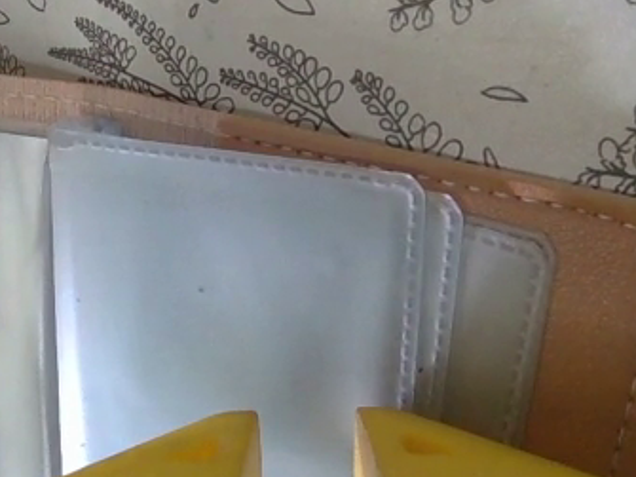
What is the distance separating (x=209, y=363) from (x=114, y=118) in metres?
0.037

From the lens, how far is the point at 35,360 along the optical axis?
0.403ft

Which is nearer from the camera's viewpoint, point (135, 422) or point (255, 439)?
point (255, 439)

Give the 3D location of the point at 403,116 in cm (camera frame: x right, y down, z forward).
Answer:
(1.0, -1.5, 8.8)

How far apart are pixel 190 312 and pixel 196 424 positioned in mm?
19

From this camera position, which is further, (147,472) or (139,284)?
(139,284)

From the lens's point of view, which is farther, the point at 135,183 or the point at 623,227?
the point at 135,183

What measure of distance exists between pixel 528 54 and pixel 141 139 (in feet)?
0.175

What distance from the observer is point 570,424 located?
86 millimetres

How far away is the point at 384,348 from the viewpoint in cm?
9.3

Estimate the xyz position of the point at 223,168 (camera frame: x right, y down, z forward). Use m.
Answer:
(-0.012, -0.009, 0.095)

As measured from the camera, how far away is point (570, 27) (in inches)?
3.01

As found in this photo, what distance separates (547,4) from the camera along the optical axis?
0.077 m

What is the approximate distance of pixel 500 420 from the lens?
0.295ft

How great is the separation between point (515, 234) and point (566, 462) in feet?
0.089

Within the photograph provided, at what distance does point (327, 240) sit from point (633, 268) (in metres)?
0.034

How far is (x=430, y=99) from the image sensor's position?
8.6cm

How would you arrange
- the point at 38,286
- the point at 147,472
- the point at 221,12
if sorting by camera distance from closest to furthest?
the point at 147,472 → the point at 221,12 → the point at 38,286

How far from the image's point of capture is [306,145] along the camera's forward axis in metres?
0.093

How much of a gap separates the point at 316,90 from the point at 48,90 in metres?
0.042

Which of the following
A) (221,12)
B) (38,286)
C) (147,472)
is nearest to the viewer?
(147,472)

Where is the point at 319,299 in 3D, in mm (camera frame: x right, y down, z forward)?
(0, 7, 94)

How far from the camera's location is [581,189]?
8.0cm
